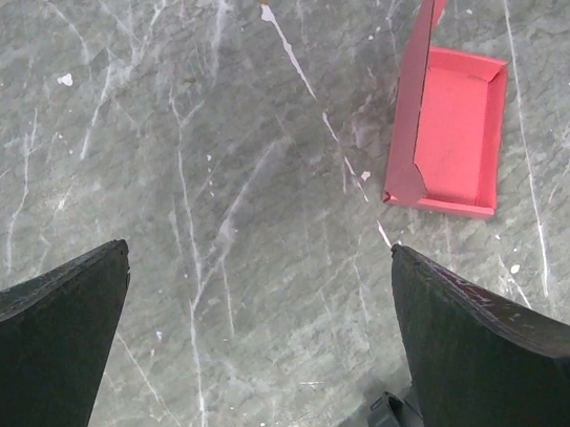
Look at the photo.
How far would my fingertips travel in a straight line to get to the paper box at column 452, row 81? Answer: That's about 30.7 centimeters.
